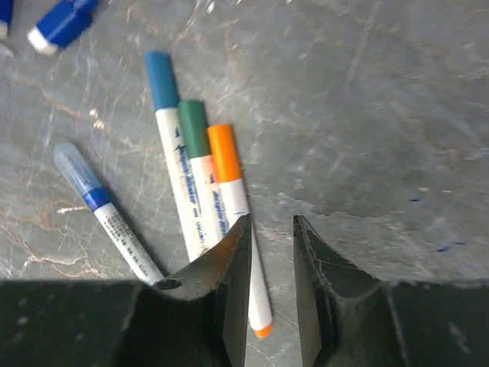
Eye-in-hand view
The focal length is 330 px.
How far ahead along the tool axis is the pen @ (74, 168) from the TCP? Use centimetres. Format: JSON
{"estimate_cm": 4}
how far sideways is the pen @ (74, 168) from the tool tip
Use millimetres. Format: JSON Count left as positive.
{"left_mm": 114}
